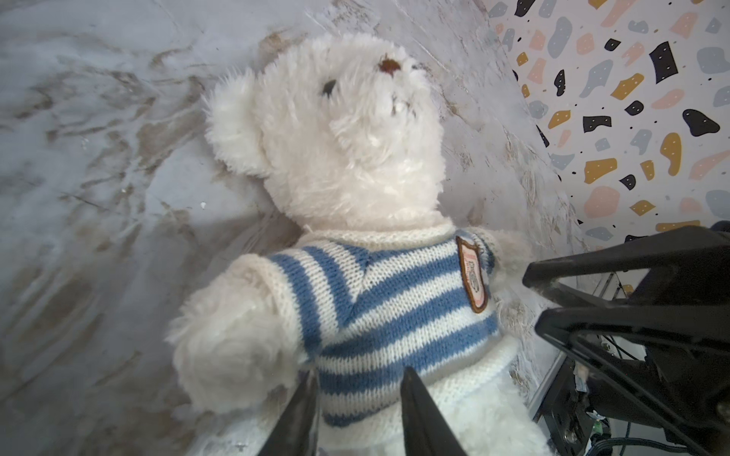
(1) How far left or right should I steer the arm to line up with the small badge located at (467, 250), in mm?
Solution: Right: 60 mm.
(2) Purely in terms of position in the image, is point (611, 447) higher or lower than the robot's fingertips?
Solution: Lower.
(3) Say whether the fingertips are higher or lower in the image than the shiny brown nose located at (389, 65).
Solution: Lower.
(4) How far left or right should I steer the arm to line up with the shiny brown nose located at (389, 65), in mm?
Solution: Right: 17 mm.
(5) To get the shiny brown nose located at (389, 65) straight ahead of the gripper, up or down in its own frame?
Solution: Up.
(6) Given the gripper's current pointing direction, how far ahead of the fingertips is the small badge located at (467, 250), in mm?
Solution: 60 mm.
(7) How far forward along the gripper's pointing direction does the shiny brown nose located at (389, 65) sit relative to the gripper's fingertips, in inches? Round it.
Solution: 4 in.
